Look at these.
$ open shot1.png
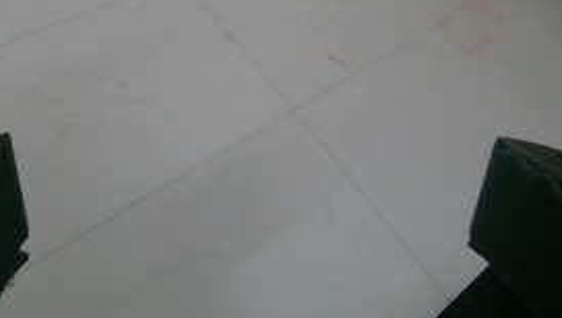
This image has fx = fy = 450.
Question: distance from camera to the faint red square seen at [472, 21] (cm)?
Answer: About 28.4 cm

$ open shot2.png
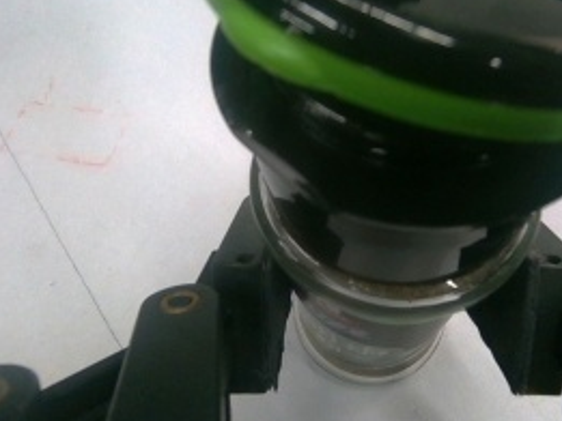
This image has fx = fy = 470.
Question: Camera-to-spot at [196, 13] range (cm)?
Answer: About 20.2 cm

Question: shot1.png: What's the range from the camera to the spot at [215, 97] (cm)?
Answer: About 20.5 cm

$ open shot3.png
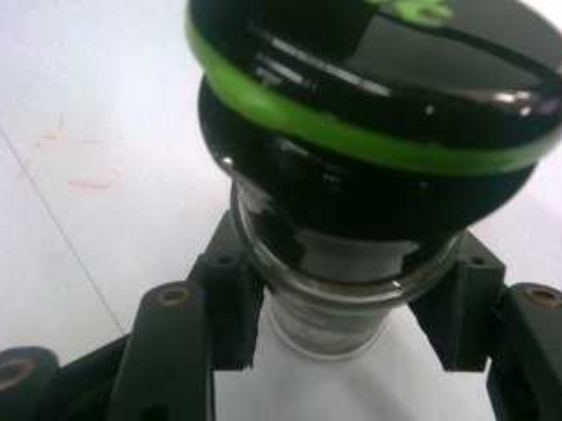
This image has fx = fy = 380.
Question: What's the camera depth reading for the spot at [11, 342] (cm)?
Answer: About 13.7 cm

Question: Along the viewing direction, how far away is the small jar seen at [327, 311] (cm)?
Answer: About 6.8 cm

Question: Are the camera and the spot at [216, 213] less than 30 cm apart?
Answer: Yes

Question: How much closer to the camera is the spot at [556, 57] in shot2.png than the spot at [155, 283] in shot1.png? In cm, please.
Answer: 11.8 cm

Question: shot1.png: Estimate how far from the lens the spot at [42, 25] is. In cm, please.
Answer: About 19.4 cm

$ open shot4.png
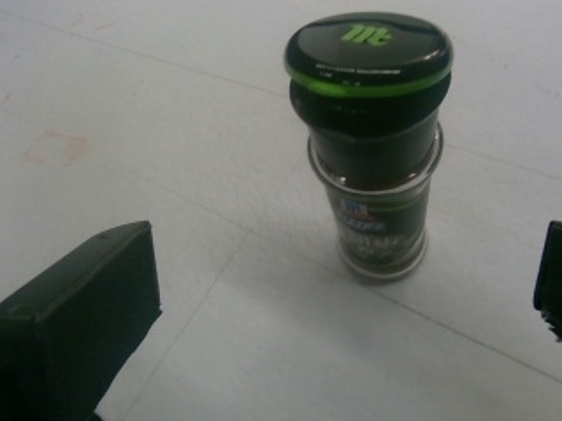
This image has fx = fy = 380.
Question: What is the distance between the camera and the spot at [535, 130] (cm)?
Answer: About 19.3 cm

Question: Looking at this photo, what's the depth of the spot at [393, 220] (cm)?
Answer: About 12.9 cm

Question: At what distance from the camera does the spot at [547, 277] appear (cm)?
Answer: About 8.4 cm

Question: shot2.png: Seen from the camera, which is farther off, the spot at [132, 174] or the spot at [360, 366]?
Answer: The spot at [132, 174]

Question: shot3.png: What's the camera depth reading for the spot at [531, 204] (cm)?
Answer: About 14.8 cm

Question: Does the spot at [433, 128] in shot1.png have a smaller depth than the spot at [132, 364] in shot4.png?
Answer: No

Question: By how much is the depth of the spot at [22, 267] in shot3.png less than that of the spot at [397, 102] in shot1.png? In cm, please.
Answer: 8.7 cm

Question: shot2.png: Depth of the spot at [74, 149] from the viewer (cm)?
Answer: About 17.5 cm

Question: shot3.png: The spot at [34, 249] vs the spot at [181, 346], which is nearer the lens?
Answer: The spot at [181, 346]

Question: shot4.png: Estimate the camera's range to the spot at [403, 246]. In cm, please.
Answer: About 14.9 cm

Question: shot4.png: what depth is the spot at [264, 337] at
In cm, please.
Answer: About 17.7 cm

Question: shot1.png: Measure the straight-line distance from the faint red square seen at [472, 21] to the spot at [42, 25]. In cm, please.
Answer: About 23.5 cm

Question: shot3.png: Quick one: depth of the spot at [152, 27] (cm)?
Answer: About 21.4 cm

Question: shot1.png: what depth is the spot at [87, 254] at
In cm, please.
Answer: About 15.6 cm

